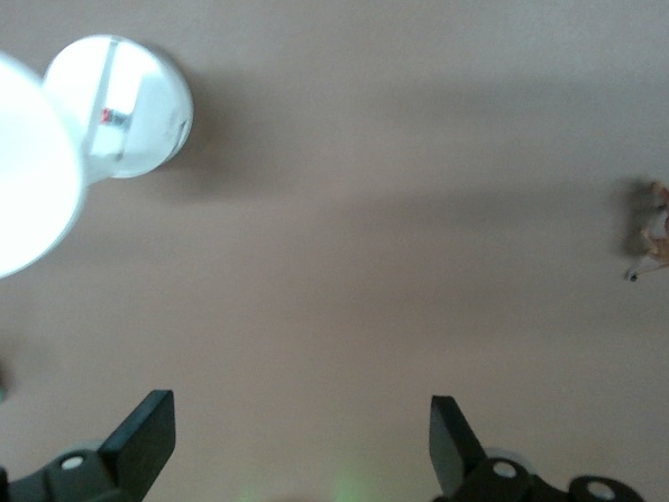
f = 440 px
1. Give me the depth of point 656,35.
Roughly 40.3 centimeters from the viewpoint.
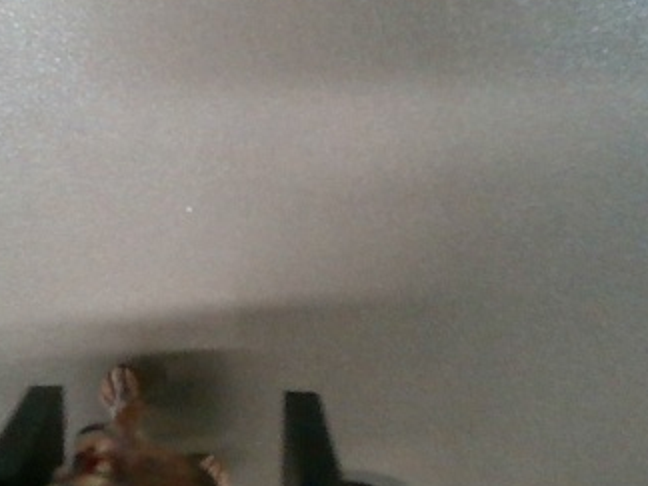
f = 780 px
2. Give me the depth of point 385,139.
Roughly 17.1 centimeters from the viewpoint.
